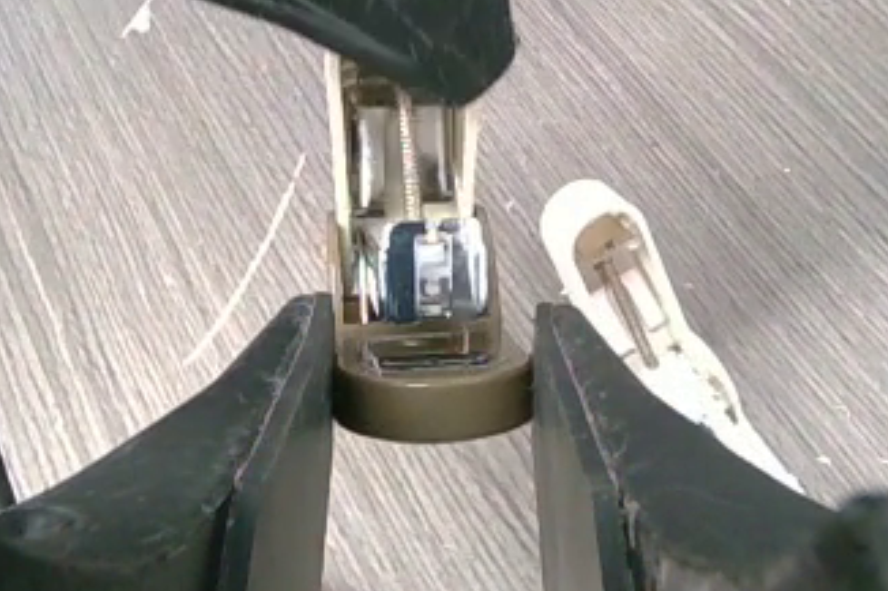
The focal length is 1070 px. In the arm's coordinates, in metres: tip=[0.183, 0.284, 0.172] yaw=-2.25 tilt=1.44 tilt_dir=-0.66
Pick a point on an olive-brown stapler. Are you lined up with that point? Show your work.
Olive-brown stapler: at (415, 349)
Spot straight below the gripper: (435, 325)
Error right in the picture ≈ -0.001 m
Error up in the picture ≈ -0.008 m
Picture right, in the arm's axes = (cos(yaw), sin(yaw)) = (cos(-2.25), sin(-2.25)) = (-0.628, -0.778)
Picture up, in the arm's axes = (-sin(yaw), cos(yaw)) = (0.778, -0.628)
Move = error right · picture right + error up · picture up = -0.001 · (-0.628, -0.778) + (-0.008) · (0.778, -0.628) = (-0.006, 0.006) m
New position = tip + move = (0.183, 0.284) + (-0.006, 0.006) = (0.177, 0.290) m
Distance to move = √((-0.006)² + 0.006²) = 0.008 m
Lined up (within 0.02 m)? 0.008 < 0.02, so yes
